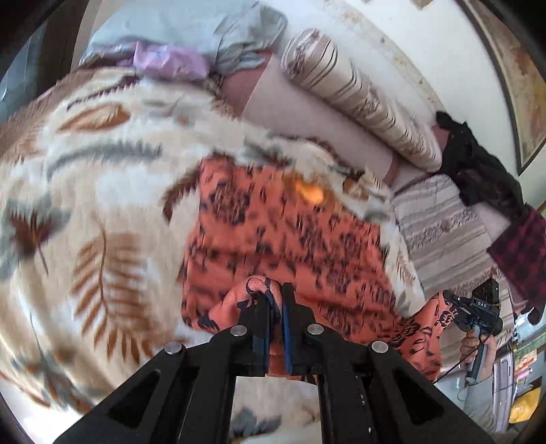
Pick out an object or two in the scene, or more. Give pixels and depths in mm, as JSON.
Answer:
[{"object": "striped bolster", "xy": [358, 98], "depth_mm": 478}, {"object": "striped sheet", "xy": [443, 235], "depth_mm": 601}, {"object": "cream leaf-patterned blanket", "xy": [102, 205], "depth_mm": 216}]

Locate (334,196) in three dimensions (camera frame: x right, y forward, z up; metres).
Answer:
(0.174, 0.564, 0.106)

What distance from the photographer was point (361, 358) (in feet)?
0.211

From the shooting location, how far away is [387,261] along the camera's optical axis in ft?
1.754

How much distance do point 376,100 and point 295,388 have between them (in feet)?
2.369

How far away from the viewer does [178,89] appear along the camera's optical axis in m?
0.416

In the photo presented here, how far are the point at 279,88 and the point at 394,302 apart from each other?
0.681 meters

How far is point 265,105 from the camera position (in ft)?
1.794

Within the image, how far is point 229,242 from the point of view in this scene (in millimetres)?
288

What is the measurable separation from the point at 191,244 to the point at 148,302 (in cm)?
9.4

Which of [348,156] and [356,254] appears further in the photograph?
[348,156]

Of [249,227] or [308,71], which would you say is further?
[308,71]

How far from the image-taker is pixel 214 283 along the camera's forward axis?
0.256m

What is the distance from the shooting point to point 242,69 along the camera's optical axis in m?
0.479

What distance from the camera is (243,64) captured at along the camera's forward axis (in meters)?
0.467

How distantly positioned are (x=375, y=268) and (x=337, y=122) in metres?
0.480

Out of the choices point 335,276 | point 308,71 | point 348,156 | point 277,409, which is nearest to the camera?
point 277,409

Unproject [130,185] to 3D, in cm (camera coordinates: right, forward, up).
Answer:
(-21.3, 25.7, 7.3)
